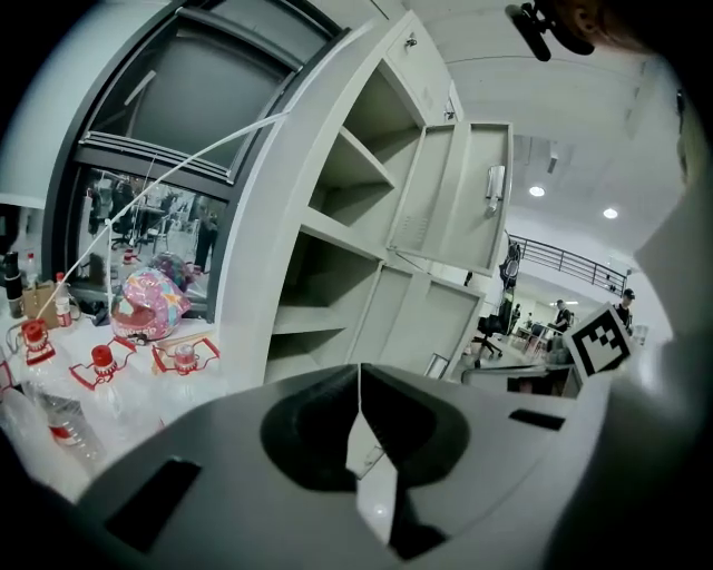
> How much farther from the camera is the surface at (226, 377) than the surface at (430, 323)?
About 63 millimetres.
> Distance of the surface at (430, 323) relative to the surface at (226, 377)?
About 600 millimetres.
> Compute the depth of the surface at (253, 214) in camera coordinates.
About 360 millimetres.
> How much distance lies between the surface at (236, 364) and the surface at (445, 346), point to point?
About 463 millimetres.
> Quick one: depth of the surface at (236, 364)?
About 318 millimetres.
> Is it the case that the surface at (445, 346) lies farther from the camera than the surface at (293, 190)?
Yep.
